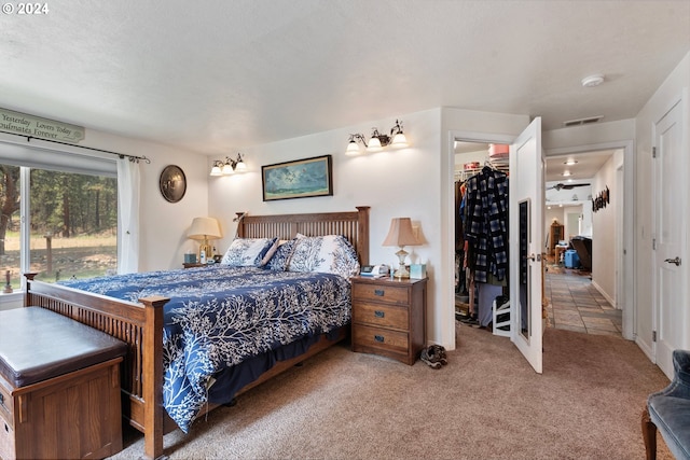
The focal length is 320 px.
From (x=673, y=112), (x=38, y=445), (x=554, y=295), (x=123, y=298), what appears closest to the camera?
(x=38, y=445)

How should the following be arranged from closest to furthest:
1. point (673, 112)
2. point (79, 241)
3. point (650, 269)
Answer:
point (673, 112) < point (650, 269) < point (79, 241)

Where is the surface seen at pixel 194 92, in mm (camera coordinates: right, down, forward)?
(-1217, -1117, 2604)

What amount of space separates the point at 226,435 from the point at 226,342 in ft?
1.58

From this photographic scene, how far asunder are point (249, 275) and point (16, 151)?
2526 millimetres

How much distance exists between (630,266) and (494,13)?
3015mm

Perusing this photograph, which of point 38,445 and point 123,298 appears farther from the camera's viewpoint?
point 123,298

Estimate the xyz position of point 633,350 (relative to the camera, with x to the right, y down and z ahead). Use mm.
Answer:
(2639, 1105, 2943)

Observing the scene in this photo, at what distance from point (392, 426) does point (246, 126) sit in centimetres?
310

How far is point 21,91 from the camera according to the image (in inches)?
99.9

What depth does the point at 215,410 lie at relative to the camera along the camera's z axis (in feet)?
6.48

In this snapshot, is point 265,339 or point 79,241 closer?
point 265,339

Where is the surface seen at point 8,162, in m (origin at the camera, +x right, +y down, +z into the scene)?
(-3.16, -0.64, 3.02)

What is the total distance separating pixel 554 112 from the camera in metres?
3.06

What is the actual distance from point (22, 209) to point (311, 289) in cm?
301

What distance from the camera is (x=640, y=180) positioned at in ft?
9.93

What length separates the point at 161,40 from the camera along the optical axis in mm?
1874

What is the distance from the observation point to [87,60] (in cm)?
209

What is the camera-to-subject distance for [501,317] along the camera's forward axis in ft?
11.4

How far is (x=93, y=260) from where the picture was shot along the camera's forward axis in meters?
3.66

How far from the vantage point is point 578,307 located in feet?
15.2

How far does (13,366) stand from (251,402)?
1221mm
